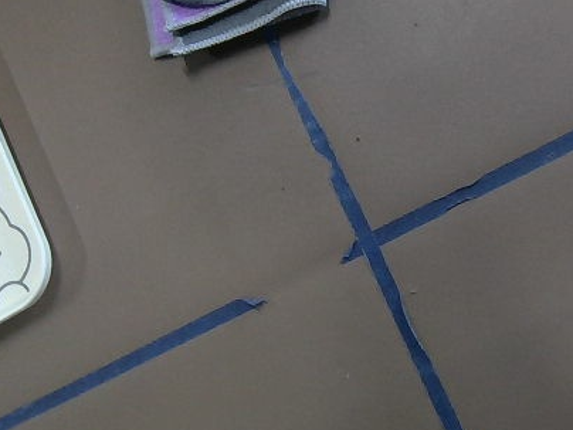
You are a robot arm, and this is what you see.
Question: Depth check: which is nearer the camera, point (x=67, y=331) or point (x=465, y=57)?
[1] point (x=67, y=331)
[2] point (x=465, y=57)
Answer: [2] point (x=465, y=57)

Question: Seen from the camera, which is farther off, point (x=4, y=3) or point (x=348, y=90)?
[1] point (x=4, y=3)
[2] point (x=348, y=90)
Answer: [1] point (x=4, y=3)

Question: Checking: how far is point (x=358, y=375) from my camera right now?
[1] 378 mm
[2] 191 mm
[3] 136 mm
[4] 269 mm
Answer: [1] 378 mm

Question: Depth of point (x=536, y=320) from the viewer?
[1] 345 mm
[2] 654 mm
Answer: [1] 345 mm

Question: Give me the direct distance from point (x=536, y=320) to point (x=358, y=375).
[1] 52 mm
[2] 106 mm
Answer: [2] 106 mm

